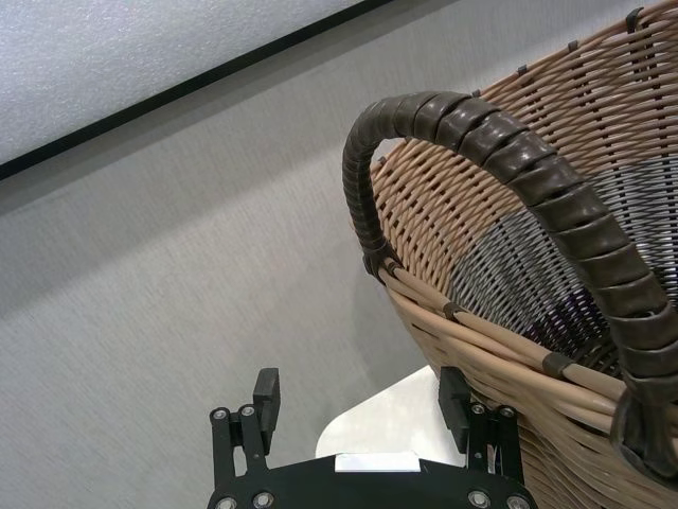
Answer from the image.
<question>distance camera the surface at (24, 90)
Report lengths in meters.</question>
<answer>Roughly 0.355 meters from the viewpoint.</answer>
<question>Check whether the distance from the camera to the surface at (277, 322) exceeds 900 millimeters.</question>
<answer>No</answer>
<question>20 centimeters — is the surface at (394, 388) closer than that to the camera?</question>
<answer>No</answer>
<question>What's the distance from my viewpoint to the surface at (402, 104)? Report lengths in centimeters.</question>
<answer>Looks like 11.3 centimeters.</answer>
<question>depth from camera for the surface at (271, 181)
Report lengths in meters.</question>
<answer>Depth: 0.476 meters.</answer>
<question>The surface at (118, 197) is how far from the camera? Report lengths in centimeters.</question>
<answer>Estimated at 42.6 centimeters.</answer>
